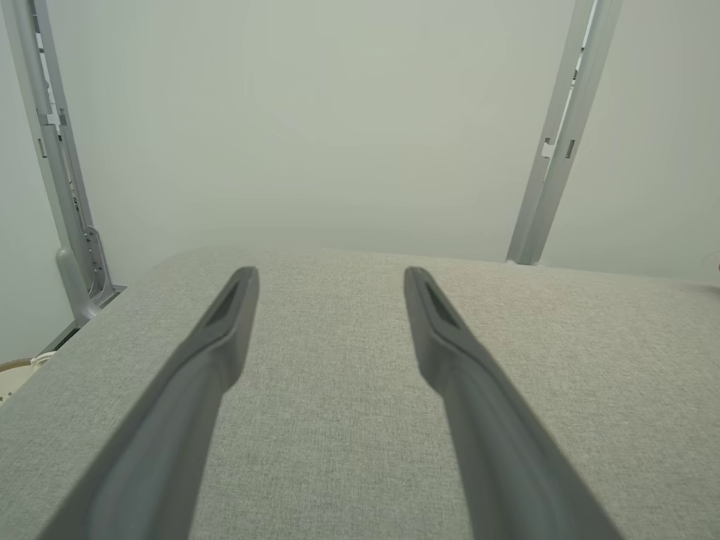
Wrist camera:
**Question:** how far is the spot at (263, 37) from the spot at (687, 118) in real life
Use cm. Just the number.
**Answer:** 78.1

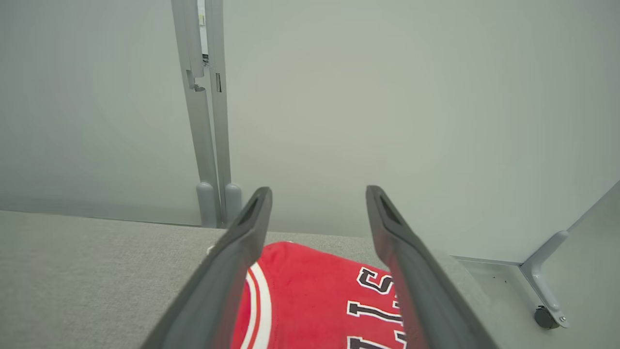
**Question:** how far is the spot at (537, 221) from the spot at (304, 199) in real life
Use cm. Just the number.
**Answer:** 70.4

